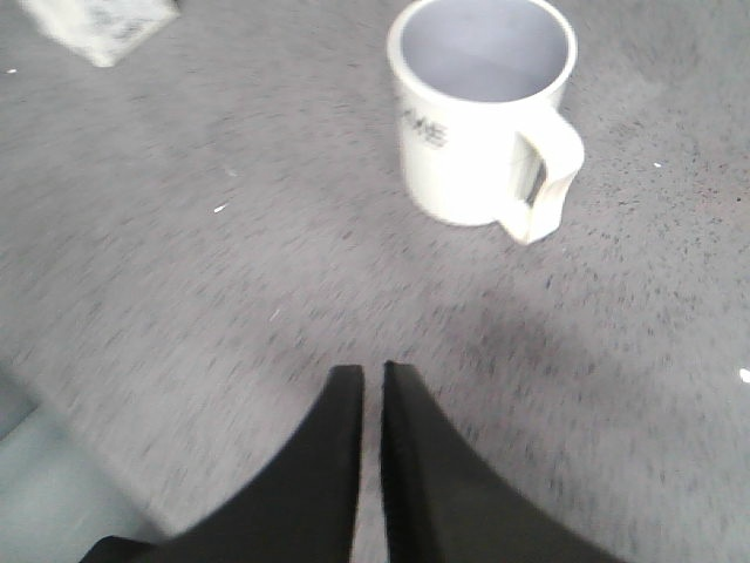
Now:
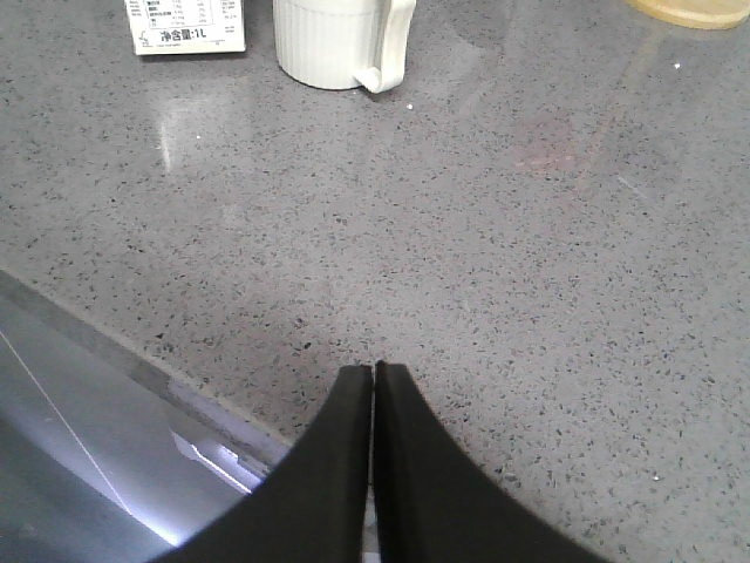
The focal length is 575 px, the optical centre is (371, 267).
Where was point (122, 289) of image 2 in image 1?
hidden
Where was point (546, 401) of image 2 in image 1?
out of view
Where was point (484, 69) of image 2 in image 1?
[664, 193]
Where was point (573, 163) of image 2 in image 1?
out of view
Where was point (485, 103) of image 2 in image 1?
[662, 252]
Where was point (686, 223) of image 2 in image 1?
out of view
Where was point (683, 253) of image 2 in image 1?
out of view
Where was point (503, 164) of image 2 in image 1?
[679, 357]
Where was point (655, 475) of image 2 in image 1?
out of view
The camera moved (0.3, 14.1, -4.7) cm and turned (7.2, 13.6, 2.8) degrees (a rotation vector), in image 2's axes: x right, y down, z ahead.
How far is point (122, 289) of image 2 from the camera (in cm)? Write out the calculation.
Same point in image 1: hidden, so can't triangulate
Depth by eye ≈ 27.3 cm
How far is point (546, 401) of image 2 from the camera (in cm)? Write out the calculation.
Same point in image 1: out of view, so can't triangulate
Depth by eye ≈ 25.7 cm
